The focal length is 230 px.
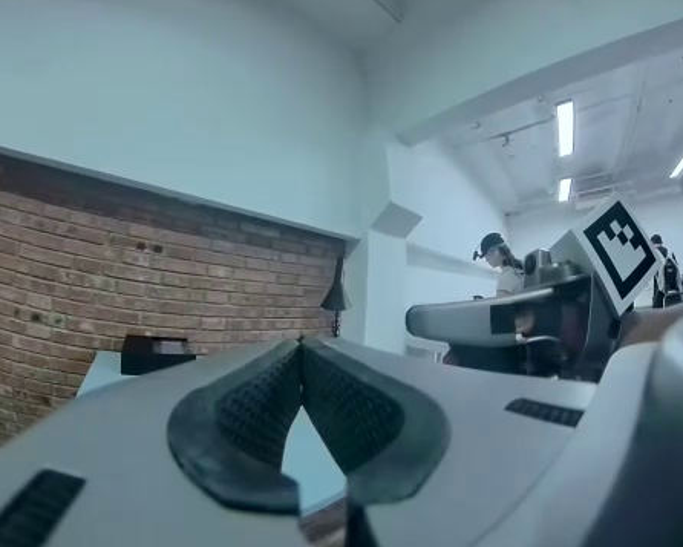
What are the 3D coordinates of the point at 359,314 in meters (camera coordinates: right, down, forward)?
(0.106, 0.245, 1.404)

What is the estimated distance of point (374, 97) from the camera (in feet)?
4.821

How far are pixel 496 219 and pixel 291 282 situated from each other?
16.488 ft

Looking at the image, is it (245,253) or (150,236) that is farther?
(245,253)

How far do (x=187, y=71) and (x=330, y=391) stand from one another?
126.7cm

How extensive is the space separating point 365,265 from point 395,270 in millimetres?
282

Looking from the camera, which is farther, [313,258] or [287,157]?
[313,258]

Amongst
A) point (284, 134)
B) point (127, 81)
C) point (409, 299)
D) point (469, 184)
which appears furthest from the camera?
point (469, 184)

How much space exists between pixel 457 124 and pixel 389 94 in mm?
539

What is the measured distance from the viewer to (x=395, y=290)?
1570 mm

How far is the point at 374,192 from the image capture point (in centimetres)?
135.0

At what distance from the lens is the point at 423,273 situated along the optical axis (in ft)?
7.119

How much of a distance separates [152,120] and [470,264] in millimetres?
3473

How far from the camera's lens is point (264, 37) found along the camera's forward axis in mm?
883

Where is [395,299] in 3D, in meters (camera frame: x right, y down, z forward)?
(0.357, 0.174, 1.563)

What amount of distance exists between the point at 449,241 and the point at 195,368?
107.80 inches

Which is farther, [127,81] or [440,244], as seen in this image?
[440,244]

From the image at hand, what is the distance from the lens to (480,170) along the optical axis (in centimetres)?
344.8

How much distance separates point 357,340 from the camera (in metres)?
1.386

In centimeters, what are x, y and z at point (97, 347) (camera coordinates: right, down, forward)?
(-89.5, 34.1, 59.6)

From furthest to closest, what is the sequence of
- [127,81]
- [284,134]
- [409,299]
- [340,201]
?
[409,299] > [340,201] > [284,134] > [127,81]

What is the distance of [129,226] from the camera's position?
667 mm

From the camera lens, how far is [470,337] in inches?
6.21
